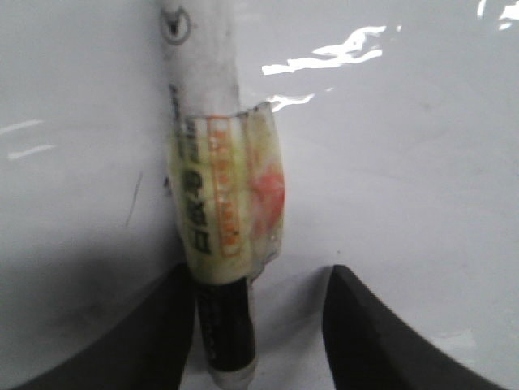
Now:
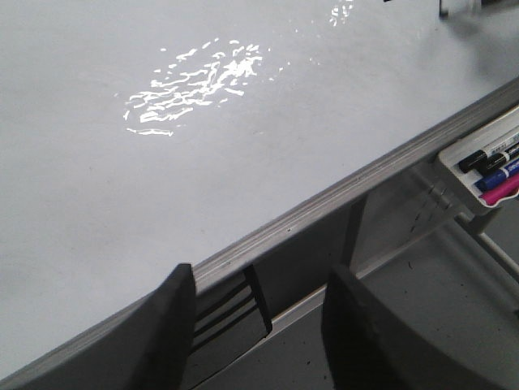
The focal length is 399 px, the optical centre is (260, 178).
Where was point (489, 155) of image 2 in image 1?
out of view
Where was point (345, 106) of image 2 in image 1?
out of view
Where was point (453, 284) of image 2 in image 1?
out of view
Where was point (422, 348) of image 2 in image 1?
on the gripper
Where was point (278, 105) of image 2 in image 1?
out of view
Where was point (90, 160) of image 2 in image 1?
[348, 245]
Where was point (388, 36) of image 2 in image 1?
out of view
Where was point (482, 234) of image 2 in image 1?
out of view
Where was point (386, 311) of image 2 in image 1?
on the gripper
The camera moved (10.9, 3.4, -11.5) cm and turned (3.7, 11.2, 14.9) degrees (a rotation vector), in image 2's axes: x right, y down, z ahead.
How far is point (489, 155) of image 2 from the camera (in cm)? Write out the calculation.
Same point in image 1: out of view, so can't triangulate
Estimated depth ~ 48.1 cm
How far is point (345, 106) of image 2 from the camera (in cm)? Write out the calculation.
Same point in image 1: out of view, so can't triangulate
Estimated depth ~ 29.3 cm
